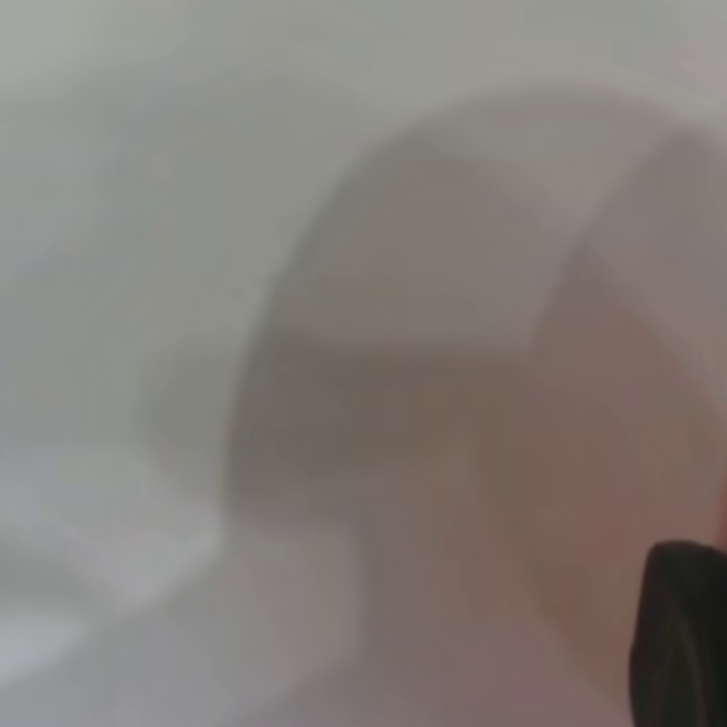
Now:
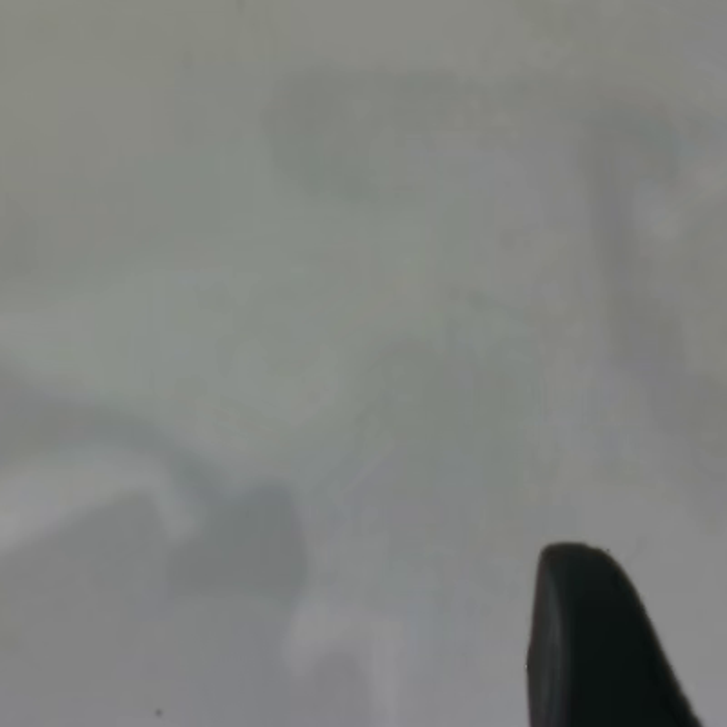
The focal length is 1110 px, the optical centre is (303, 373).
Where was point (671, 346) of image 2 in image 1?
out of view
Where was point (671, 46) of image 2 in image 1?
out of view
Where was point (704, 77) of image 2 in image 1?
out of view
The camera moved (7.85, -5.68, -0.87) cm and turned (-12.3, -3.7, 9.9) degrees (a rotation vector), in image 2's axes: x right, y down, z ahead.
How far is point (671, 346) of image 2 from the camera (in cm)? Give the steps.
Match in image 1: out of view, so can't triangulate
Depth by eye ≈ 27.6 cm
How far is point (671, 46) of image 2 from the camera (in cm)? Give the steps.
Match in image 1: out of view, so can't triangulate
Depth by eye ≈ 28.5 cm
